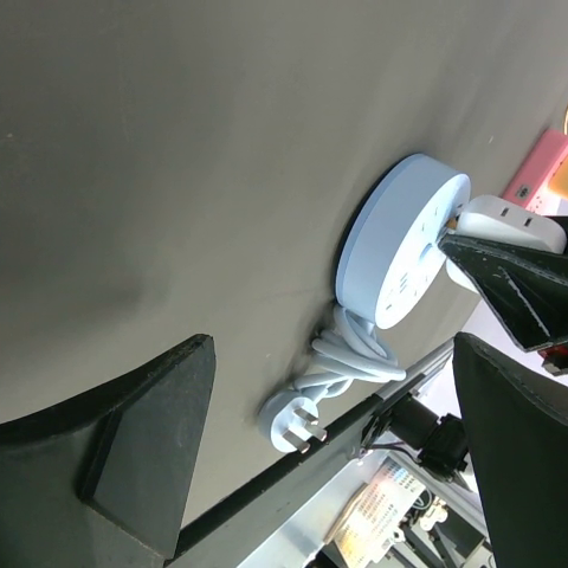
Would pushing the plug at (515, 223) away from the socket at (400, 241) send it rightward in this image?
=> Yes
If you subtract the horizontal image position of the plug at (515, 223) from that of the socket at (400, 241), measured from the left edge, is the result positive?
=> No
